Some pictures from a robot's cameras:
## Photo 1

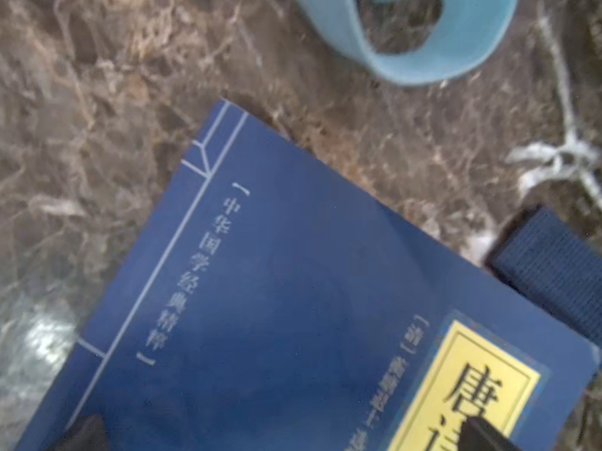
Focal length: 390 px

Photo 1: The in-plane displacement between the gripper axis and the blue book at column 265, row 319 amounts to 2 millimeters left and 17 millimeters up.
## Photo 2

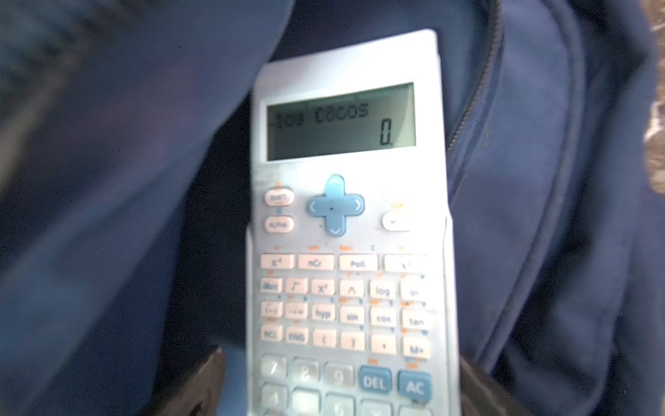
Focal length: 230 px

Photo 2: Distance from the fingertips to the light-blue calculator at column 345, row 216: 50 millimeters.
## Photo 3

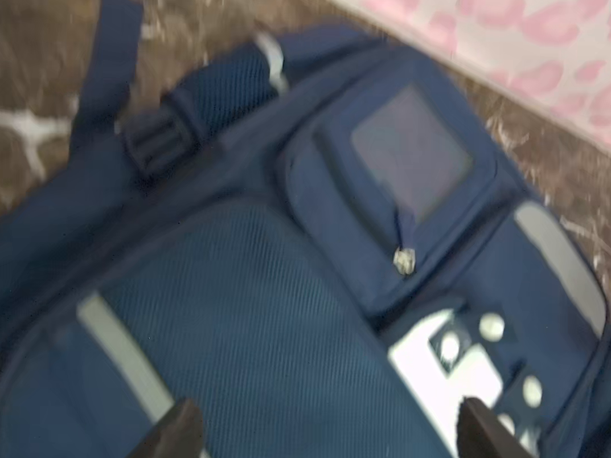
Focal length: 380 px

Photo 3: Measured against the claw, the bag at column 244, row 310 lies left.
